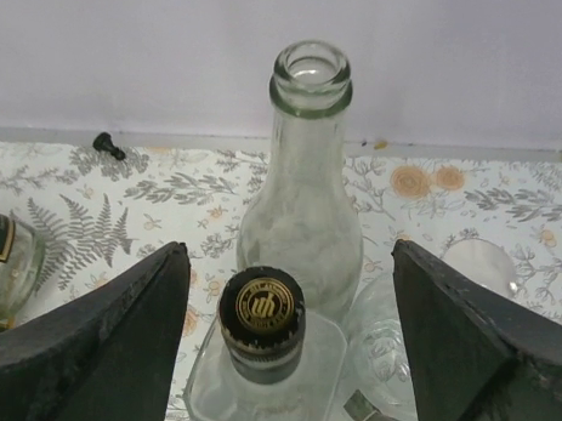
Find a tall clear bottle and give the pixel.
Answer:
[304,195]

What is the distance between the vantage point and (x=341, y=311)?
0.31 meters

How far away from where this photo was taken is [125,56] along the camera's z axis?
1.537 feet

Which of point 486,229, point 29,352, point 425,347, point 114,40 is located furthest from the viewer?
point 486,229

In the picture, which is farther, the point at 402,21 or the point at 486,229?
the point at 486,229

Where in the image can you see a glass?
[380,359]

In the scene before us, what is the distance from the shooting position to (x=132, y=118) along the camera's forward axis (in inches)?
21.60

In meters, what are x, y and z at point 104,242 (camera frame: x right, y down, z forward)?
(-0.163, 0.029, 0.490)

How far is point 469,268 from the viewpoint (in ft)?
0.73

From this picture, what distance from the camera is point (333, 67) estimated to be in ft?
0.63

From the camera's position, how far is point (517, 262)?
47.8 centimetres

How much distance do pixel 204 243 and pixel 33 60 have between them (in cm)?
23.0

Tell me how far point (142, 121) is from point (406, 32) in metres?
0.28

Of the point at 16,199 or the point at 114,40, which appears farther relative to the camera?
the point at 16,199

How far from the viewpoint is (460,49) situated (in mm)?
441

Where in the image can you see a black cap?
(264, 317)

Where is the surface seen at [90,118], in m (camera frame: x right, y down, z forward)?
(-0.200, -0.097, 0.552)

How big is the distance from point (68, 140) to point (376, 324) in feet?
1.31

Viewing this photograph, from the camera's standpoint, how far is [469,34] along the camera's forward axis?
426 mm

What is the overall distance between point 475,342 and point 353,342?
0.727 feet
